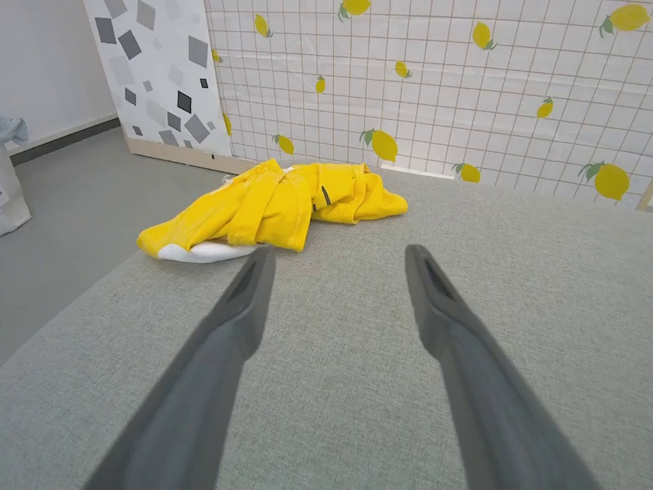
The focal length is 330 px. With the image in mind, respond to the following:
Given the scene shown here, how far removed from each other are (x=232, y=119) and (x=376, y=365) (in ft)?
3.520

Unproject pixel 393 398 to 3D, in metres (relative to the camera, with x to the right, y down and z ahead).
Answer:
(0.043, 0.098, 0.214)

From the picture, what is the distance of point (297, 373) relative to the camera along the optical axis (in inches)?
9.04

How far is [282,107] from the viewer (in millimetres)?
1016

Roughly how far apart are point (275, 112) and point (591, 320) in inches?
38.84

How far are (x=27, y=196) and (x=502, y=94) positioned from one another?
5.153 ft

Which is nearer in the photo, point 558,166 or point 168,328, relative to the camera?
point 168,328

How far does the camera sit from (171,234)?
31.0cm

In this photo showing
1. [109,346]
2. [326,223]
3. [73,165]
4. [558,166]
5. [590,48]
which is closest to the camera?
[109,346]

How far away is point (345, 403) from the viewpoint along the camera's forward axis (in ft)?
0.703

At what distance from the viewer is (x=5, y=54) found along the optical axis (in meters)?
1.179

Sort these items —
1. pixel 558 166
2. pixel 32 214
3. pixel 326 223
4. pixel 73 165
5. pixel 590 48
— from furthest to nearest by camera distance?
pixel 73 165, pixel 32 214, pixel 558 166, pixel 590 48, pixel 326 223

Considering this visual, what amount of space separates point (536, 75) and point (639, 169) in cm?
33.7

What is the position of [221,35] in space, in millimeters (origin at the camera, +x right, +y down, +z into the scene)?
(-312, -623, 953)

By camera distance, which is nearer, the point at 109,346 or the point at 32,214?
the point at 109,346

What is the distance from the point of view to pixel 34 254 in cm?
90.9

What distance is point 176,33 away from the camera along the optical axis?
39.12 inches

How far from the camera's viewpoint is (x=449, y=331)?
76 mm

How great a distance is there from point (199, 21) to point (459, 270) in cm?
106.5

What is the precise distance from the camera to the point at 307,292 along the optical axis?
0.284 m

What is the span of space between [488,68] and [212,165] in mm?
966

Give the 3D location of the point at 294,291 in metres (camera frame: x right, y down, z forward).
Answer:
(-0.027, 0.039, 0.285)
